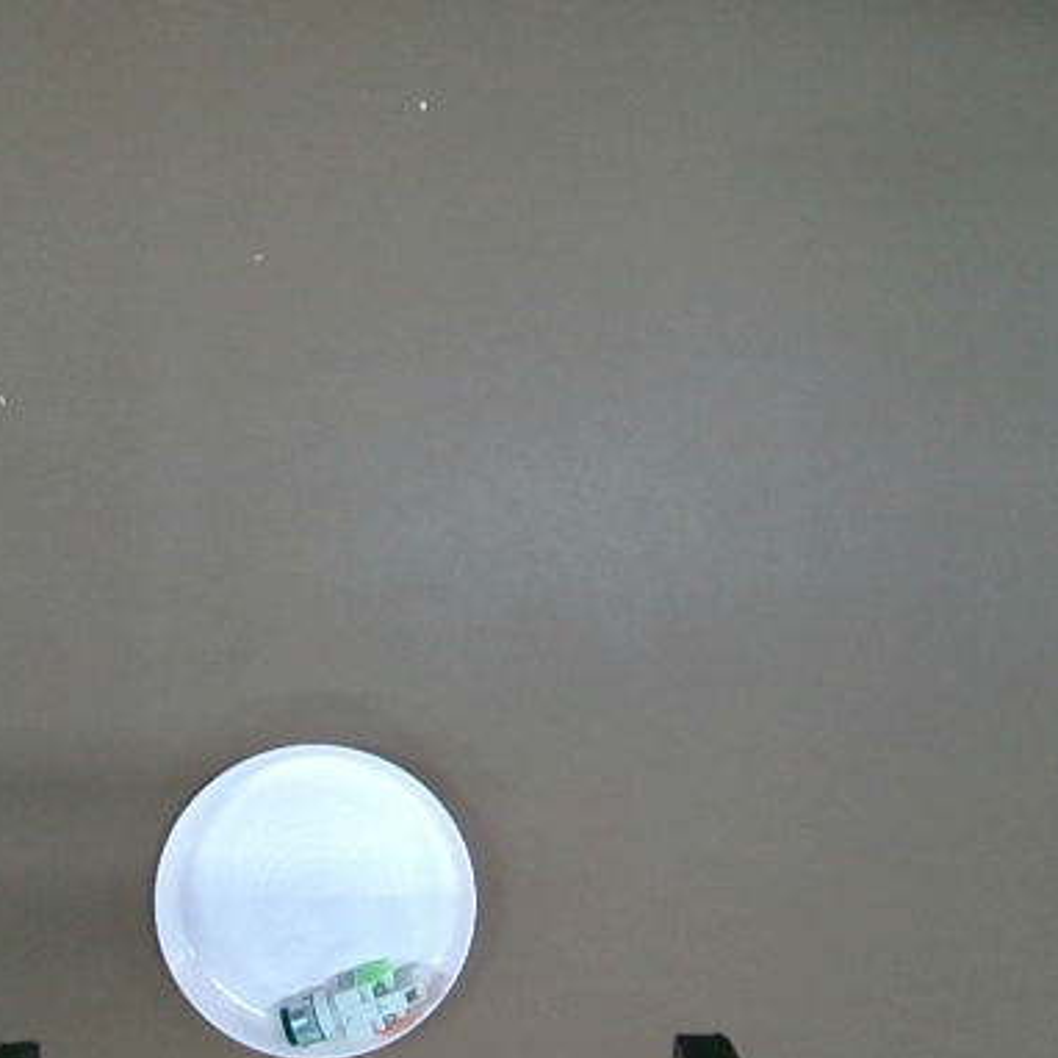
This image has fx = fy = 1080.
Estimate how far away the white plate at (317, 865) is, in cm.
62.2
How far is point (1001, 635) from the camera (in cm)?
63.8
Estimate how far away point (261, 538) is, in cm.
62.0
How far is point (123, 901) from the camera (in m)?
0.63
